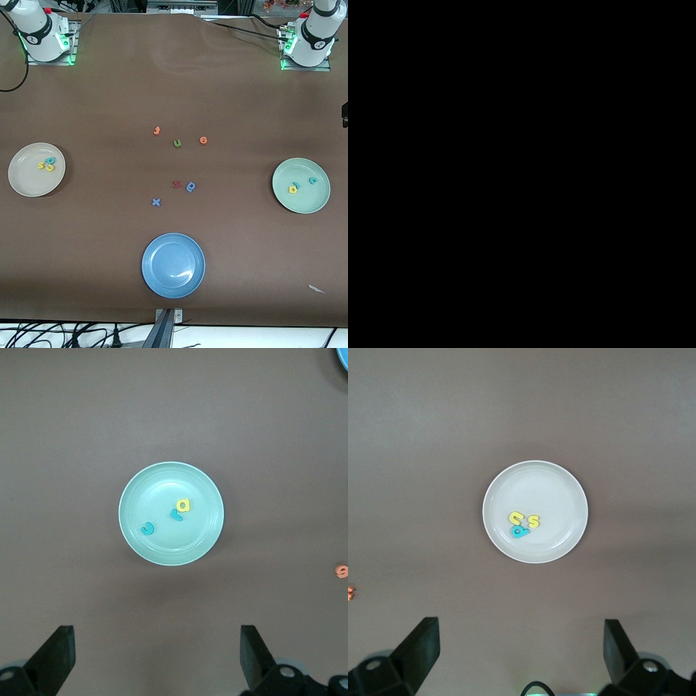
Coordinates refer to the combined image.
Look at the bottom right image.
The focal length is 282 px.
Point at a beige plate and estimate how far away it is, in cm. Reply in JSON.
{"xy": [555, 493], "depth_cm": 53.5}
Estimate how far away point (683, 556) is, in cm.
57.0
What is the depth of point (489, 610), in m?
0.60
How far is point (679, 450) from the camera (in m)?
0.52
